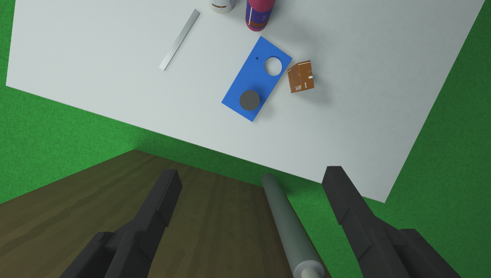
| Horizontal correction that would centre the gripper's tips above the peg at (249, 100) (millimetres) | 65 millimeters |
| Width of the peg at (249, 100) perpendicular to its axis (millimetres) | 43 millimeters |
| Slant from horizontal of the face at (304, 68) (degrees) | 0 degrees |
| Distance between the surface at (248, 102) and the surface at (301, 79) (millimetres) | 115 millimeters |
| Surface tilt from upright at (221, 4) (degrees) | 0 degrees |
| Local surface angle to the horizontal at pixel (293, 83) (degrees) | 90 degrees |
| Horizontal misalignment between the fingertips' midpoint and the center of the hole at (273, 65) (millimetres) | 160 millimeters |
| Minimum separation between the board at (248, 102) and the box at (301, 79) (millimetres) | 6 millimeters |
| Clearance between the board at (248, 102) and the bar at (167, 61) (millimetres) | 137 millimeters |
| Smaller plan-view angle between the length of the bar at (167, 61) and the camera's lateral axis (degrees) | 54 degrees |
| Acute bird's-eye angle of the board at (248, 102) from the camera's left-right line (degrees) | 58 degrees |
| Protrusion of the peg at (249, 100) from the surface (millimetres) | 34 millimeters |
